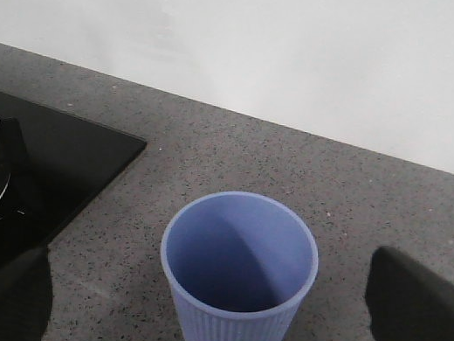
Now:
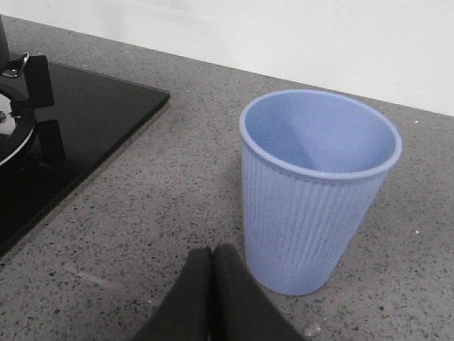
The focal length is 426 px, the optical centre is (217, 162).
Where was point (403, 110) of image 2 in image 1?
[382, 161]
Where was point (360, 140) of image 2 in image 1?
[290, 247]
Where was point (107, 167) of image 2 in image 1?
[73, 228]
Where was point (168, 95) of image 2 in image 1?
[144, 143]
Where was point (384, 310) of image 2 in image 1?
out of view
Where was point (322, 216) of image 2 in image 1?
out of view
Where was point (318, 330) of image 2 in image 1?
out of view
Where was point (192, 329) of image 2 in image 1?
on the gripper
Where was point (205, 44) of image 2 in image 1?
[189, 82]
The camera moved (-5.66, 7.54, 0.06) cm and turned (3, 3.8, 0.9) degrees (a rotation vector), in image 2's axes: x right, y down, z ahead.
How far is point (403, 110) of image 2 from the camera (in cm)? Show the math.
In image 1: (382, 161)
Lens distortion: small
Without the rotation = (382, 161) rotated by (-3, -3.8, -0.9) degrees = (351, 181)
Shift in y = 181 − 110 = 71 px
Pixels from centre = 181 − 162 = 19 px
Depth = (focal length × move down − pixels from centre × move ahead) / shift = (426 × 7.54 − 19 × 0.06) / 71 = (3212.04 − 1.14) / 71 = 3210.9 / 71 = 45.2 cm
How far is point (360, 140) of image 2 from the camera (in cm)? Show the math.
In image 1: (290, 247)
Lens distortion: small
Without the rotation = (290, 247) rotated by (-3, -3.8, -0.9) degrees = (263, 269)
Shift in y = 269 − 140 = 129 px
Pixels from centre = 269 − 162 = 107 px
Depth = (focal length × move down − pixels from centre × move ahead) / shift = (426 × 7.54 − 107 × 0.06) / 129 = (3212.04 − 6.42) / 129 = 3205.62 / 129 = 24.8 cm
